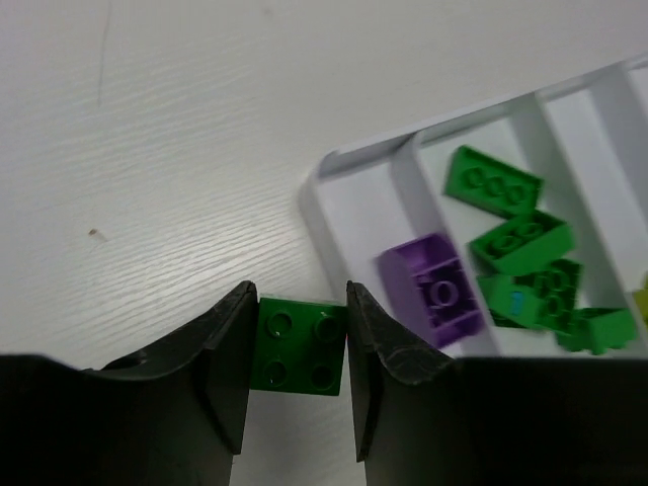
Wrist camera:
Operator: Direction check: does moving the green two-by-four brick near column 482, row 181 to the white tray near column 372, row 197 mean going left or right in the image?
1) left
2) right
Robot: 1
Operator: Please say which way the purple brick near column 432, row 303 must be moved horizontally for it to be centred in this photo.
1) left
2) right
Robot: 1
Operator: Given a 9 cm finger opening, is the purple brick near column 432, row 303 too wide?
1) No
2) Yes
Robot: 1
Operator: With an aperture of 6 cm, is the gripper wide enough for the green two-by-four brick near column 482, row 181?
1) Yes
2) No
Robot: 1
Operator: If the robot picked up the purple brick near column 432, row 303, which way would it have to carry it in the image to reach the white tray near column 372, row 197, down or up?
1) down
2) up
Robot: 2
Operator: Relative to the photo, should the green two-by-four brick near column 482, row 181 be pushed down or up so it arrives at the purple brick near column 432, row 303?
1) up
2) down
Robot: 2
